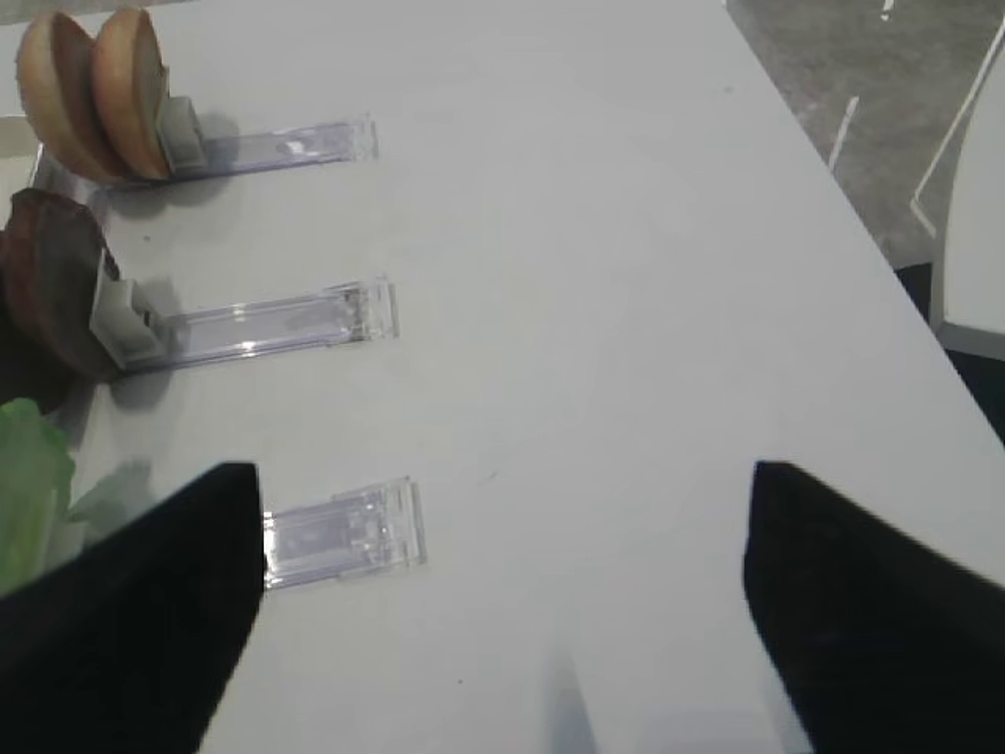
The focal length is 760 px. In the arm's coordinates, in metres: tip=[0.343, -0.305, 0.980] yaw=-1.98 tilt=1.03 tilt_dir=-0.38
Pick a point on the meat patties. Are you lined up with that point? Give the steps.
Meat patties: at (46, 283)
Where the gripper would land if it went straight down: (530, 753)
Gap right in the picture ≈ -0.202 m
Gap up in the picture ≈ 0.169 m
Picture right, in the arm's axes = (cos(yaw), sin(yaw)) = (cos(-1.98), sin(-1.98)) = (-0.398, -0.917)
Picture up, in the arm's axes = (-sin(yaw), cos(yaw)) = (0.917, -0.398)
Move = gap right · picture right + gap up · picture up = -0.202 · (-0.398, -0.917) + 0.169 · (0.917, -0.398) = (0.235, 0.118) m
Target = tip + move = (0.343, -0.305) + (0.235, 0.118) = (0.578, -0.187) m
Distance to move = √(0.235² + 0.118²) = 0.263 m
Lined up (within 0.02 m)? 0.263 ≥ 0.02, so no
